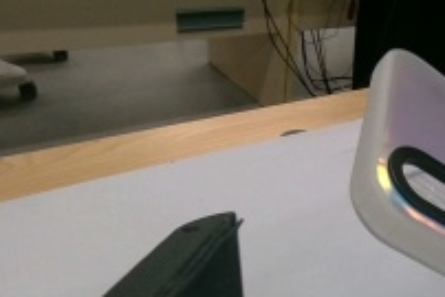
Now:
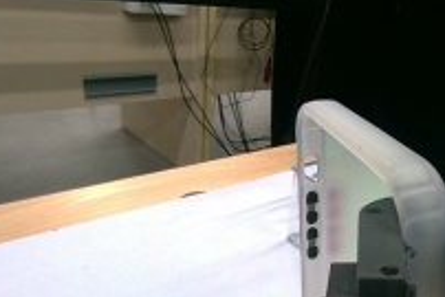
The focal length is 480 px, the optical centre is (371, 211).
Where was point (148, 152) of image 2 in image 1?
[233, 88]
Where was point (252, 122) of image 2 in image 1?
[333, 60]
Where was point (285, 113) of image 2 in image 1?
[367, 54]
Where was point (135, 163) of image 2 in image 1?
[221, 99]
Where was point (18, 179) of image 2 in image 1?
[118, 110]
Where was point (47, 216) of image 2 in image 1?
[161, 148]
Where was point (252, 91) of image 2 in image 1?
[335, 28]
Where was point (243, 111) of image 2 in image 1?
[325, 48]
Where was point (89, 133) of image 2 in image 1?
[178, 67]
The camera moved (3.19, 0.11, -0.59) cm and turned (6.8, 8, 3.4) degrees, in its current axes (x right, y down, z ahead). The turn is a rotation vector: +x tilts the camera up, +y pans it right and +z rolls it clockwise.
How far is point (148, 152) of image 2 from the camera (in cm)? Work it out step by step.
Match in image 1: (233, 88)
Lens distortion: small
Without the rotation = (233, 88) rotated by (-6.8, -8, -3.4) degrees = (155, 153)
Shift in x = 155 − 148 = 7 px, too small to triangulate
Depth by eye ≈ 188.5 cm
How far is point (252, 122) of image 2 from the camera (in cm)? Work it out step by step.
Match in image 1: (333, 60)
Lens distortion: small
Without the rotation = (333, 60) rotated by (-6.8, -8, -3.4) degrees = (259, 123)
Shift in x = 259 − 252 = 7 px, too small to triangulate
Depth by eye ≈ 183.3 cm
